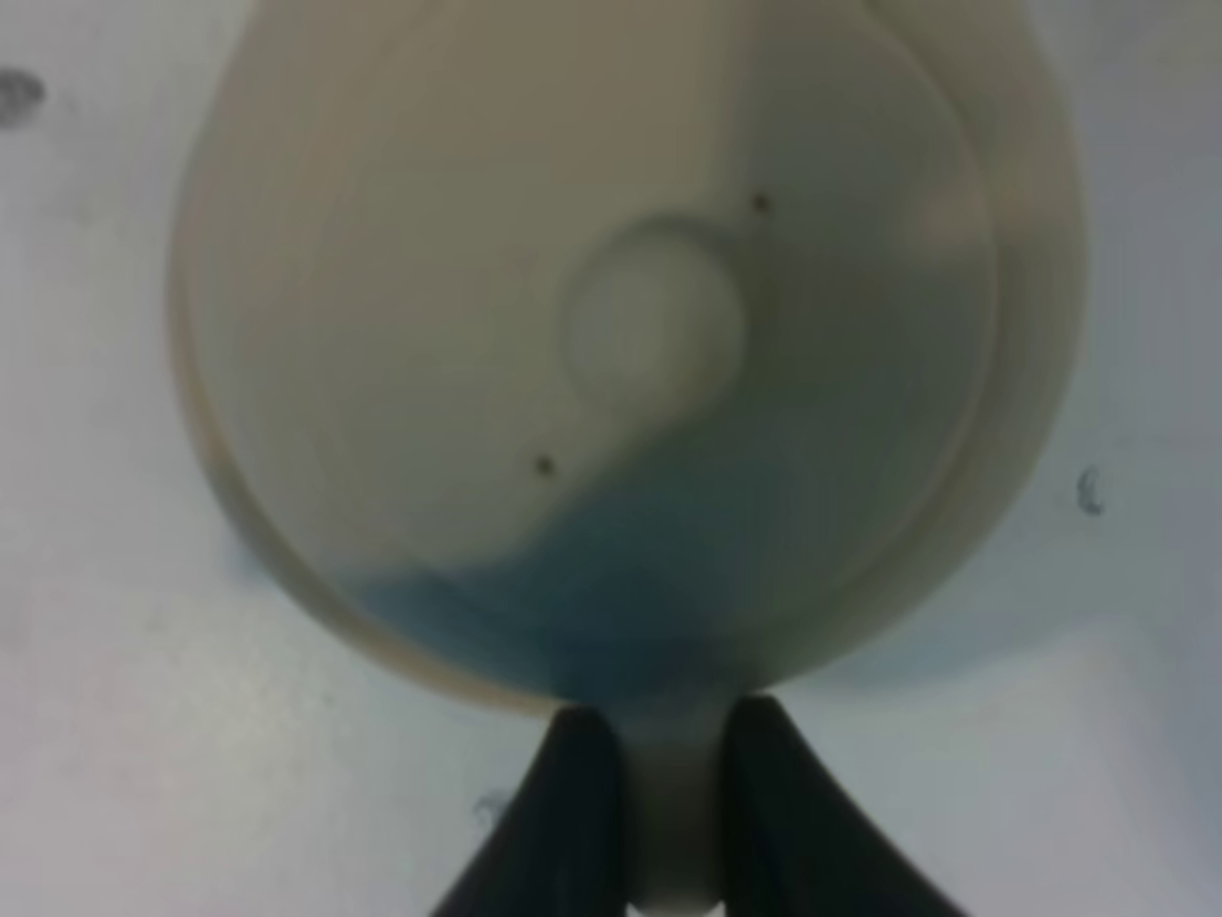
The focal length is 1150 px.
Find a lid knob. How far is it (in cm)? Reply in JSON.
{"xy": [653, 325], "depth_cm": 15.3}
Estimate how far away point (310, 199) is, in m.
0.149
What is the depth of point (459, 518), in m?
0.155
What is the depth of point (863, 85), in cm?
15.2
